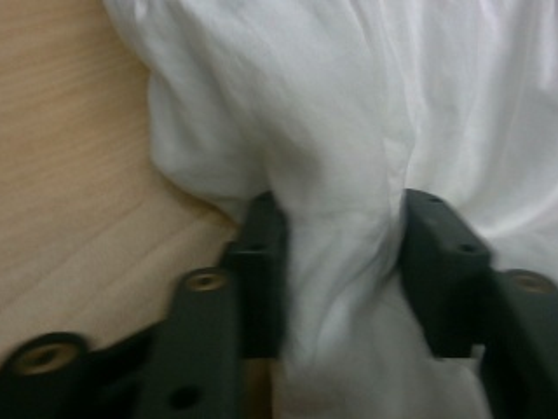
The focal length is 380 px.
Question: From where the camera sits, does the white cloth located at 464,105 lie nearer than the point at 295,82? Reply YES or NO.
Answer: NO

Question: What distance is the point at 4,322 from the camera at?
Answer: About 100 millimeters

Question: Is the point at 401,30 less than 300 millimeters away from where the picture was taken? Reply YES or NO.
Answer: YES

